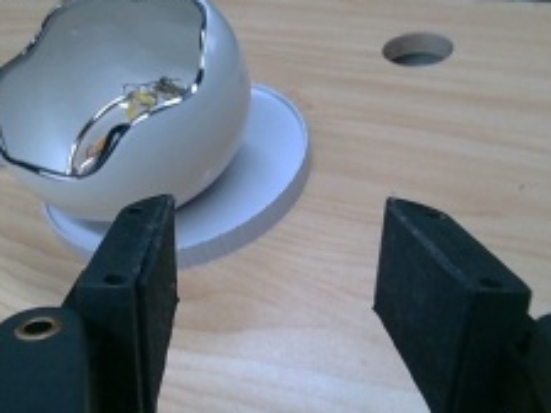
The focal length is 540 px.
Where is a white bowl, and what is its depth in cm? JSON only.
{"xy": [121, 92], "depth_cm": 32.6}
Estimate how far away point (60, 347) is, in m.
0.066
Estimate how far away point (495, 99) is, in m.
0.334
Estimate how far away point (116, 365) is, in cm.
7.7
